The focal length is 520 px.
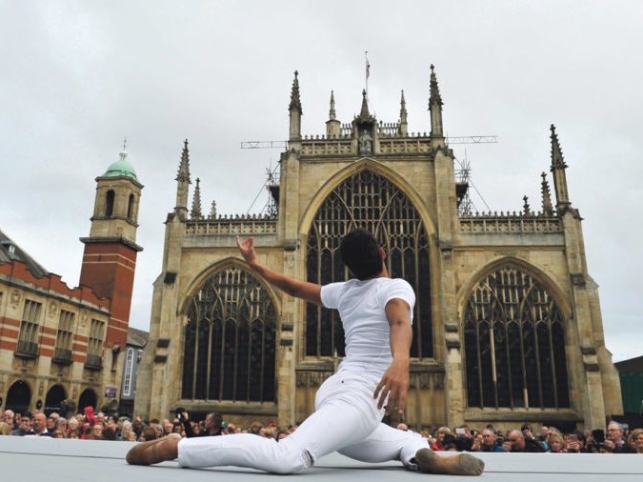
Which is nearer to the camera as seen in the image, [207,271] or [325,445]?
[325,445]

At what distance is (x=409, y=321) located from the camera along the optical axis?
9.99 ft

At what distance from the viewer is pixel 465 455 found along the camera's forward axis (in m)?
2.91

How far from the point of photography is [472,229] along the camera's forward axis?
903 inches

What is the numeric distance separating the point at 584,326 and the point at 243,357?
47.1ft

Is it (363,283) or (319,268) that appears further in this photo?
(319,268)

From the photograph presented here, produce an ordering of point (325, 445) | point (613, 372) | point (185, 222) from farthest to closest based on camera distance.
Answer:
point (185, 222), point (613, 372), point (325, 445)

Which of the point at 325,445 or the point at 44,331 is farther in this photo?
the point at 44,331

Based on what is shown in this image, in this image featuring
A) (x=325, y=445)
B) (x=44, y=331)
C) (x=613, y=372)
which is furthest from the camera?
(x=44, y=331)

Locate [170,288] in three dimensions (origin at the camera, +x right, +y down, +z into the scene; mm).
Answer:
(-6670, 2084, 23371)

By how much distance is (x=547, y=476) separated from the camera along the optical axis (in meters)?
2.94

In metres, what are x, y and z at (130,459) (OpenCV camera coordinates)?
(-1.15, 1.32, 3.21)

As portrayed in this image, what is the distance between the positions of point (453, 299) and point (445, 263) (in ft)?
5.21

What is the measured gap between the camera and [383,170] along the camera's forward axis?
24153 millimetres

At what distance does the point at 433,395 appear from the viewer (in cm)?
2076

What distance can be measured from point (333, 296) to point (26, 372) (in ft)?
98.3

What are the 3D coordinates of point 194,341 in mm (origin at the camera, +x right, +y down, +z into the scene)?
(-5569, 4435, 23286)

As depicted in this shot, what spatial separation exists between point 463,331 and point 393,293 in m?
19.7

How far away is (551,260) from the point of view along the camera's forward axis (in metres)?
22.0

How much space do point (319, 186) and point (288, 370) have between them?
27.6 ft

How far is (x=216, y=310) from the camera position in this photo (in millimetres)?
23507

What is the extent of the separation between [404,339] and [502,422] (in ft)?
64.9

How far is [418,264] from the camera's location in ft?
75.1
